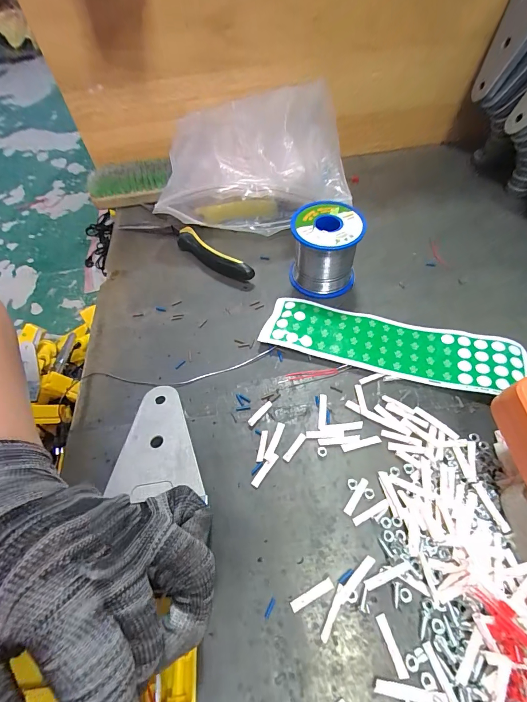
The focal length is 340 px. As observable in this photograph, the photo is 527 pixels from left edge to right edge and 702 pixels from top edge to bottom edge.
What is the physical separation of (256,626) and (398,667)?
79 millimetres

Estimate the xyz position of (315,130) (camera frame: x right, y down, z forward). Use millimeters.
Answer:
(57, -240, 369)

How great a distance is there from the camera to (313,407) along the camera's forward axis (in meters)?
0.27

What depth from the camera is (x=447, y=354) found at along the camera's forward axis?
0.950 feet

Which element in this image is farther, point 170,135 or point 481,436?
point 170,135

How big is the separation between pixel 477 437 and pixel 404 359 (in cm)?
7.8

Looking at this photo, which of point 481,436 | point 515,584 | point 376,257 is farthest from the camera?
point 376,257

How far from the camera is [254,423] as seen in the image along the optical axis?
263mm

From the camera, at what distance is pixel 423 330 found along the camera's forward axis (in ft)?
1.01

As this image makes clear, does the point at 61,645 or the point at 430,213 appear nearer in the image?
the point at 61,645

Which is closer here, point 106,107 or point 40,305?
point 106,107

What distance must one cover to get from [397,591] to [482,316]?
239 mm

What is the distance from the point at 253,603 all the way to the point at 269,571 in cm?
1.9

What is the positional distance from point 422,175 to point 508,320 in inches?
10.13

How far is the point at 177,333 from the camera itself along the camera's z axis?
1.060ft

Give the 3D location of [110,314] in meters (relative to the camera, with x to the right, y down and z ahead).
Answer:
(-0.153, -0.037, 0.338)

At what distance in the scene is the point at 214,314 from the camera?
330 mm

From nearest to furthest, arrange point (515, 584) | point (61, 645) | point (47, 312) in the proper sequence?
point (61, 645), point (515, 584), point (47, 312)

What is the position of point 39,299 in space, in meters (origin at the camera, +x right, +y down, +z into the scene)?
(-1.015, -0.233, 1.534)

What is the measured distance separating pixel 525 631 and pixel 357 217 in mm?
305

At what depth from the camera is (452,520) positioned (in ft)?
0.69

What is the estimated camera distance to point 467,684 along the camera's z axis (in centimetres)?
17.4

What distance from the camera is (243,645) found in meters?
0.19
